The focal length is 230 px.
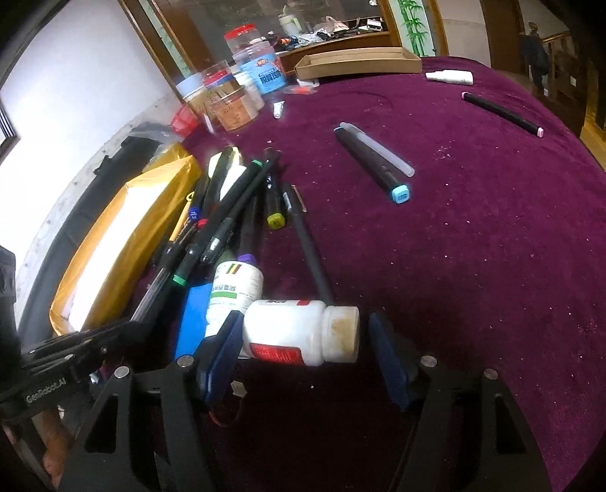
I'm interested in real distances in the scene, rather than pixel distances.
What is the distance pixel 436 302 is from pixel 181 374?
12.9cm

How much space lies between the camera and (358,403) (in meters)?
0.100

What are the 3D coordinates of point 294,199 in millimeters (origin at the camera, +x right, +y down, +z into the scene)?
(-9, -49, 199)

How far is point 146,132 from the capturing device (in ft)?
3.432

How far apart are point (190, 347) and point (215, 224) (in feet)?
0.349

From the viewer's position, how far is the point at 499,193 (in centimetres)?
13.7

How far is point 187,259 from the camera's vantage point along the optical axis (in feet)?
0.578

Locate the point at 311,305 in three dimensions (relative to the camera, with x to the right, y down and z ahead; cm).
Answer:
(0.3, 2.5, 11.3)

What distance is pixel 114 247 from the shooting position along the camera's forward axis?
29.8 centimetres

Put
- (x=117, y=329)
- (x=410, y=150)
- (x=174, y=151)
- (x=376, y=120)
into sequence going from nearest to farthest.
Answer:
(x=117, y=329), (x=410, y=150), (x=376, y=120), (x=174, y=151)

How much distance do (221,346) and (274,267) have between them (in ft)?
0.301

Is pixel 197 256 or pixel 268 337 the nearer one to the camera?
pixel 268 337

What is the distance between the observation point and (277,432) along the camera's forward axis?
0.101m

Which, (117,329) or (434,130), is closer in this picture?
(117,329)

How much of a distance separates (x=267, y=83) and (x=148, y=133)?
3.635 feet

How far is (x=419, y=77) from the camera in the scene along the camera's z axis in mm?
343

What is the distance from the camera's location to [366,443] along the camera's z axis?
0.278 ft
